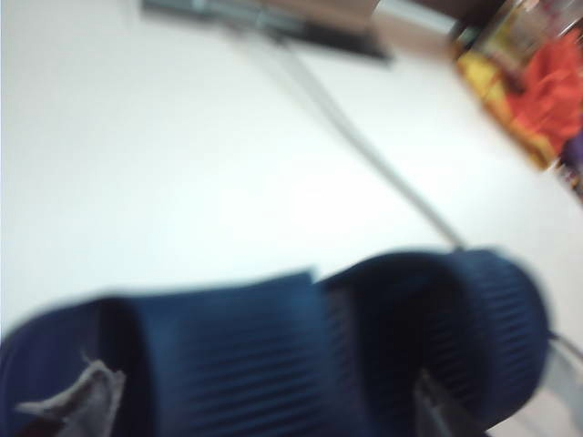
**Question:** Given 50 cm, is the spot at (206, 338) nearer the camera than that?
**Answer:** Yes.

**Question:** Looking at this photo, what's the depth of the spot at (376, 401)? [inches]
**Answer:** 8.9 in.

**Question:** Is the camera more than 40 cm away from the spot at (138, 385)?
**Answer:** No.

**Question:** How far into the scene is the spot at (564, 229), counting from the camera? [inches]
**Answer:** 25.2 in.

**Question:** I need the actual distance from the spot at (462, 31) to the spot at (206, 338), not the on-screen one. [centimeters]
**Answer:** 83.3 cm.

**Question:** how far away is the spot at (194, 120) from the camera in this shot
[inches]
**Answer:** 12.9 in.

